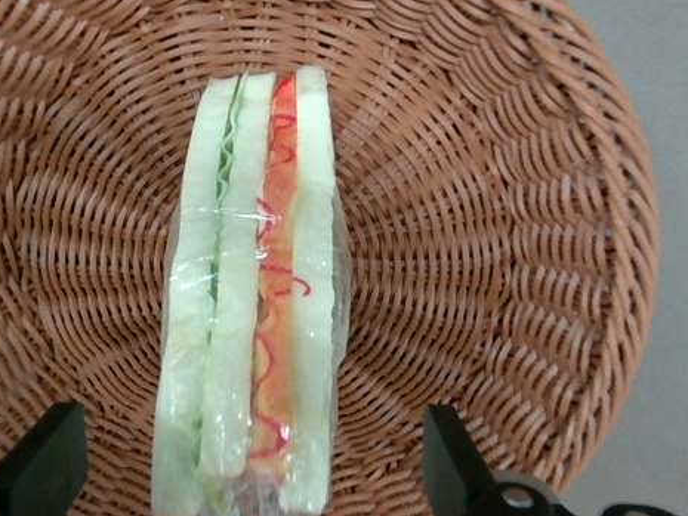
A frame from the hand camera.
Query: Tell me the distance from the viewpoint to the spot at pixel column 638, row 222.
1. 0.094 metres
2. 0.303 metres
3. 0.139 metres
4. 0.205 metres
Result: 4. 0.205 metres
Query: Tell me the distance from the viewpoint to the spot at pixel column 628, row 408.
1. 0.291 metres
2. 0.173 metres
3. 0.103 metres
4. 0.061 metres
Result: 1. 0.291 metres
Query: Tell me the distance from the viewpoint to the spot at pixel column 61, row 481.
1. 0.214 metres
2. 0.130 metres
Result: 2. 0.130 metres
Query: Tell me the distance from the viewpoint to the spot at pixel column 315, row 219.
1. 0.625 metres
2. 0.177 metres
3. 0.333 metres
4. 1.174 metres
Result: 2. 0.177 metres
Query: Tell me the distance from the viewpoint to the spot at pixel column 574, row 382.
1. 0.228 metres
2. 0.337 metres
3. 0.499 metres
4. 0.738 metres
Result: 1. 0.228 metres
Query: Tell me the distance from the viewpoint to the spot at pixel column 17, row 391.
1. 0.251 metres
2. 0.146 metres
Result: 1. 0.251 metres
